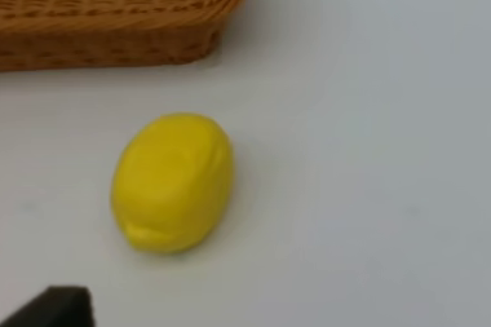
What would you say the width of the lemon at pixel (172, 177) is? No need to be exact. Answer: Approximately 65 mm.
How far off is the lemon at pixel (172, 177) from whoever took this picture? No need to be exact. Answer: Approximately 407 mm.
